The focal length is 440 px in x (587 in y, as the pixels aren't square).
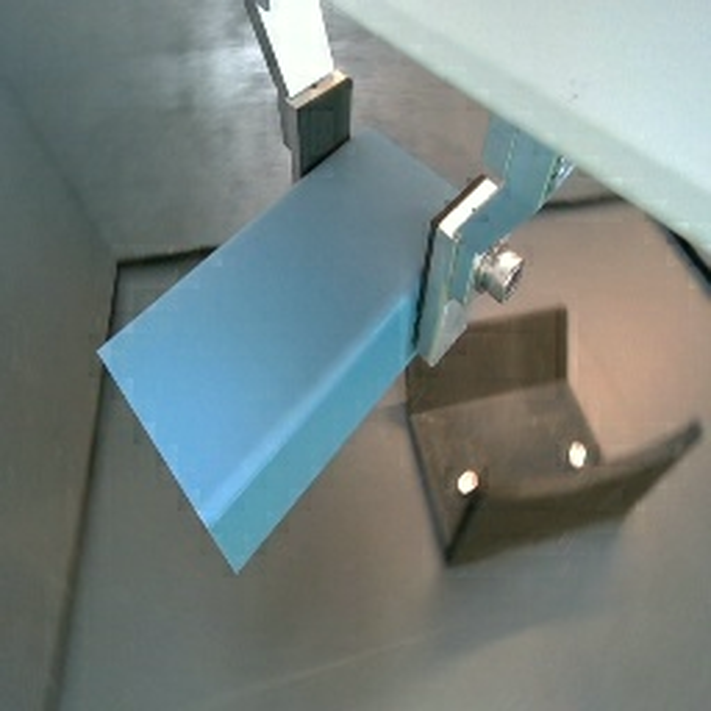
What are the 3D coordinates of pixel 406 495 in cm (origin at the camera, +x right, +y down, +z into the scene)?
(3.7, 6.4, 27.2)

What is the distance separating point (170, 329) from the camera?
118 millimetres

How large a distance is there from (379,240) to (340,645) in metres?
0.172

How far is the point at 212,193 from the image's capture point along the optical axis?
0.358 meters

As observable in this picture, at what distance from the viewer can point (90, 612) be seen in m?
0.232

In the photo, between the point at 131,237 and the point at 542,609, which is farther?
the point at 131,237

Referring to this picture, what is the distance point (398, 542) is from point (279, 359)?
0.565ft

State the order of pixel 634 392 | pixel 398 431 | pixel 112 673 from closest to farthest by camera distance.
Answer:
pixel 112 673, pixel 398 431, pixel 634 392

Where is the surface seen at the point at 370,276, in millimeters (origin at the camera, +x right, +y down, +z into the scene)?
(7, -18, 126)

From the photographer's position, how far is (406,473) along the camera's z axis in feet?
0.916

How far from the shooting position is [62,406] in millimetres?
266

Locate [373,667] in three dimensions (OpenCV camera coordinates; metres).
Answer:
(0.014, 0.121, 0.225)

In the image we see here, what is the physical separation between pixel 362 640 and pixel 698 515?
0.221m

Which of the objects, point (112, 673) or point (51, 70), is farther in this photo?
point (51, 70)

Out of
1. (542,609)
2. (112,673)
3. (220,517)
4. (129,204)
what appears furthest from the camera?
(129,204)

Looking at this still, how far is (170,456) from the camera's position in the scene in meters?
0.102

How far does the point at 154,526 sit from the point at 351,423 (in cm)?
18.1

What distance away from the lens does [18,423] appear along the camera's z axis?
0.793 feet

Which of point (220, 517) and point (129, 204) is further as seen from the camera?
point (129, 204)

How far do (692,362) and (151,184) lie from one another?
0.438 meters

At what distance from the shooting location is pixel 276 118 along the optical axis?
0.361 m

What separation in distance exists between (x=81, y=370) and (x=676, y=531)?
0.387 m

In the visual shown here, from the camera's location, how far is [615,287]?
1.209ft
